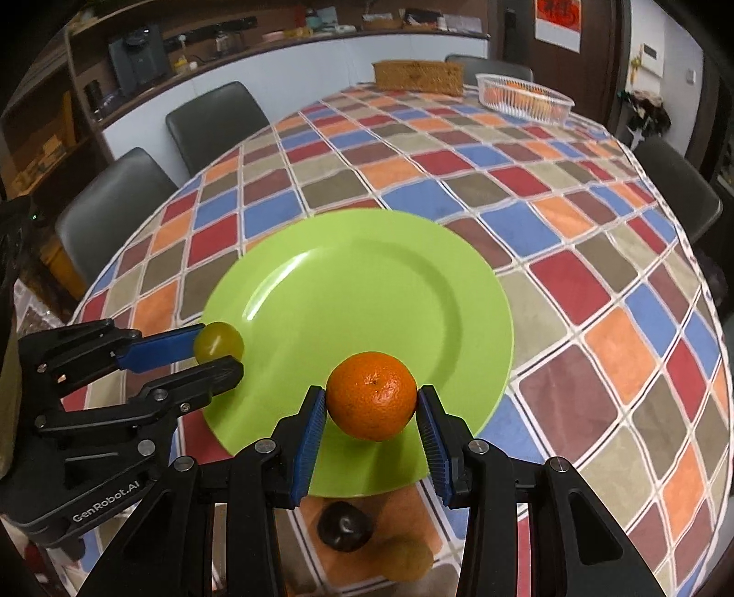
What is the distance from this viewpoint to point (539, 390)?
0.514ft

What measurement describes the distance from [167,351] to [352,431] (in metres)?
0.109

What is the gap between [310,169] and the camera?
34.3 centimetres

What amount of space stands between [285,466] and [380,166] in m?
0.349

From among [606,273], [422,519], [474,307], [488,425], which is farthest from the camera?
[606,273]

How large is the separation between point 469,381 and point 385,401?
0.068m

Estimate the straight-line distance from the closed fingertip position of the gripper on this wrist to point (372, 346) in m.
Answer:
0.056

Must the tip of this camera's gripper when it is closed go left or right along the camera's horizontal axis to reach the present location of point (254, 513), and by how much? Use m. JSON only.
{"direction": "left", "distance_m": 0.029}

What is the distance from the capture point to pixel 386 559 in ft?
0.323

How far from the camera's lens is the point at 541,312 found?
189 mm

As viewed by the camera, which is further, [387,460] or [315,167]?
[315,167]

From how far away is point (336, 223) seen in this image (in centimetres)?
23.6

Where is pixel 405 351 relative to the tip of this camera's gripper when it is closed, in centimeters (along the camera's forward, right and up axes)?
(4.8, 2.1, 1.4)

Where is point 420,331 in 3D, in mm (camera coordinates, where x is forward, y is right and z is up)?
(185, 32, -10)

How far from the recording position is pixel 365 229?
0.231 m

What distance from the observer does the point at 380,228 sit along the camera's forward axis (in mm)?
230

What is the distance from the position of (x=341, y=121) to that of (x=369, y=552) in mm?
629

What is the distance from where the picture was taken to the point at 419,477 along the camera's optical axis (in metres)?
0.122

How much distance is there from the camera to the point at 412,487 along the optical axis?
0.135 m

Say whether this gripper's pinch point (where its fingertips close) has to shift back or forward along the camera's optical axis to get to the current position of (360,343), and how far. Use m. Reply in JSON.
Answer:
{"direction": "forward", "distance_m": 0.055}

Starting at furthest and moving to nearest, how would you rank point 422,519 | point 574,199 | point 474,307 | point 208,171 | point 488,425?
1. point 208,171
2. point 574,199
3. point 474,307
4. point 488,425
5. point 422,519

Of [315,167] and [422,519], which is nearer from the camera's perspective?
[422,519]

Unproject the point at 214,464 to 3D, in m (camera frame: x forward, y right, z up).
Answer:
(0.068, -0.048, -0.045)

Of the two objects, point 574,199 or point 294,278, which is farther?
point 574,199

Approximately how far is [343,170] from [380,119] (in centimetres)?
23.2

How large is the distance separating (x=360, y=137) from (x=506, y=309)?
385 millimetres

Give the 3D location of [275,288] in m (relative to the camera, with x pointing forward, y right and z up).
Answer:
(0.217, -0.076, 0.022)
